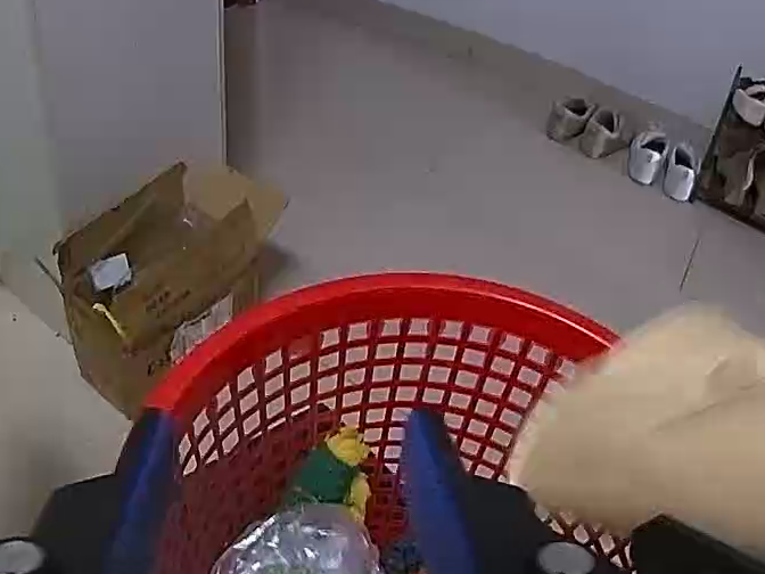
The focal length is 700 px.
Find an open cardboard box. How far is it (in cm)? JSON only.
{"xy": [159, 276], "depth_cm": 91.7}
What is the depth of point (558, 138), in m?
1.629
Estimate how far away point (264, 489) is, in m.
0.286
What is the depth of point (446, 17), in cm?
194.4
